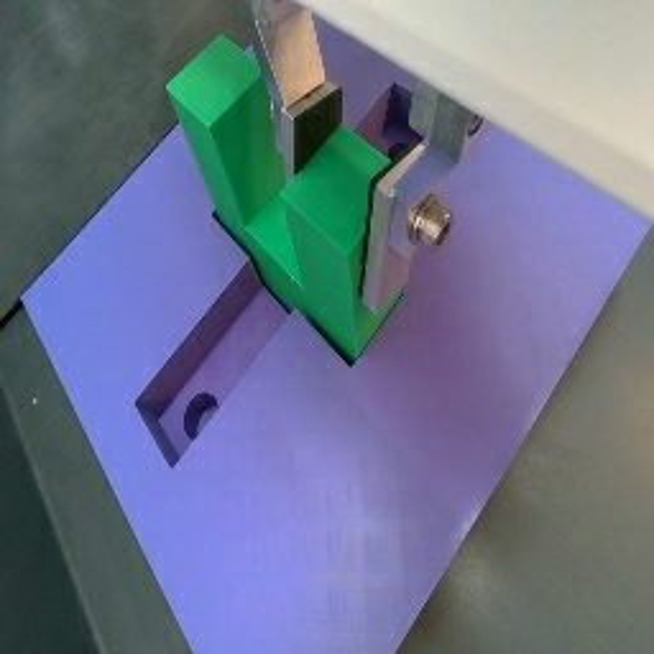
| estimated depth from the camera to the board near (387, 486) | 0.149 m. |
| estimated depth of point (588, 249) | 0.162 m. |
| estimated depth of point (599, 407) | 0.191 m. |
